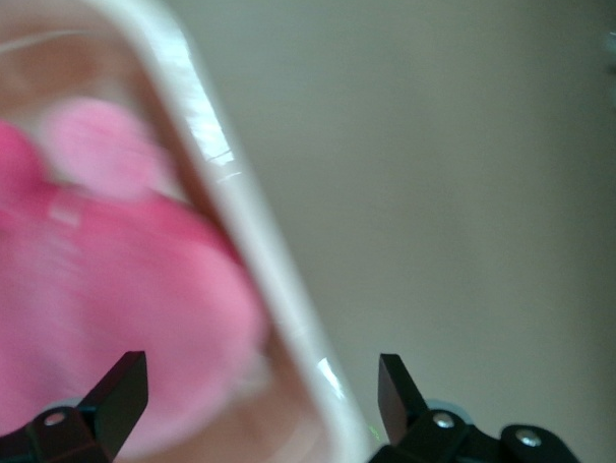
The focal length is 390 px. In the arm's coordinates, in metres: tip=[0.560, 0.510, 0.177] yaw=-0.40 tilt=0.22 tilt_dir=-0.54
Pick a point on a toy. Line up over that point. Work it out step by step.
Toy: pixel (99, 281)
Where the gripper would land: (244, 294)
Offset right in the picture ≈ -0.083 m
Offset up in the picture ≈ 0.017 m
Picture right, in the arm's axes = (cos(yaw), sin(yaw)) = (cos(-0.40), sin(-0.40)) = (0.921, -0.389)
Picture up, in the arm's axes = (-sin(yaw), cos(yaw)) = (0.389, 0.921)
Move = offset right × picture right + offset up × picture up = -0.083 × (0.921, -0.389) + 0.017 × (0.389, 0.921) = (-0.070, 0.048) m
New position = tip + move = (0.560, 0.510) + (-0.070, 0.048) = (0.490, 0.558) m
Distance to move = √((-0.070)² + 0.048²) = 0.085 m
Lined up to begin with (within 0.02 m)? 0.085 ≥ 0.02, so no
